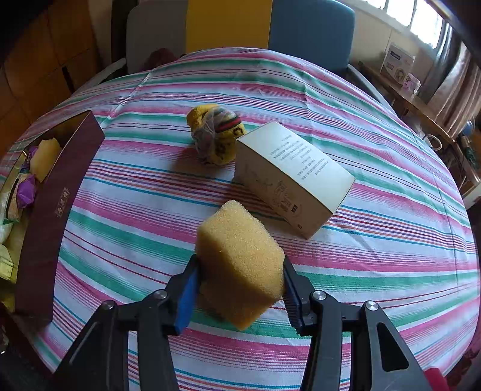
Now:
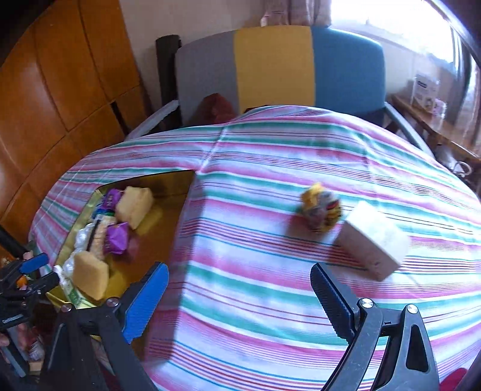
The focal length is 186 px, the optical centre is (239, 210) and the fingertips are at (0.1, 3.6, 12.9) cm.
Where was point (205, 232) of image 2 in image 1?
[89, 173]
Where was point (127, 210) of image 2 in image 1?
[37, 163]
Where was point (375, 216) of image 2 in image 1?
[290, 136]
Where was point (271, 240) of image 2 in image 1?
[152, 177]
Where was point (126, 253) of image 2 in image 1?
[32, 206]
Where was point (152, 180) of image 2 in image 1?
[63, 129]
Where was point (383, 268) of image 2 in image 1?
[306, 215]
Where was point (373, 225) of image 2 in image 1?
[283, 147]
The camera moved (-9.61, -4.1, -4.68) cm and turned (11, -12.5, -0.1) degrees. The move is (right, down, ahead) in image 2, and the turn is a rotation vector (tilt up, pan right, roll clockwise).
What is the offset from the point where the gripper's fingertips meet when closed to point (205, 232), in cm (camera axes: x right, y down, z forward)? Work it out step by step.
In image 1: (89, 173)
Lens distortion: too large to triangulate
Estimated depth ≈ 26.6 cm
Right of the camera ≈ -4.9 cm
Down from the camera ≈ 3.3 cm
From the fingertips = (right, down, depth) − fingertips = (-4.9, 3.3, 26.6) − (0.1, 3.6, 12.9) = (-5.0, -0.3, 13.7) cm
Is that point where the fingertips would close? no
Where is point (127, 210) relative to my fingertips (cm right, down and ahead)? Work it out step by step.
In image 1: (37, 163)
Lens distortion: too large to triangulate
Estimated depth ≈ 27.5 cm
Right of the camera ≈ -18.9 cm
Down from the camera ≈ 0.1 cm
From the fingertips = (right, down, depth) − fingertips = (-18.9, 0.1, 27.5) − (0.1, 3.6, 12.9) = (-19.0, -3.5, 14.6) cm
Is that point where the fingertips would close? no
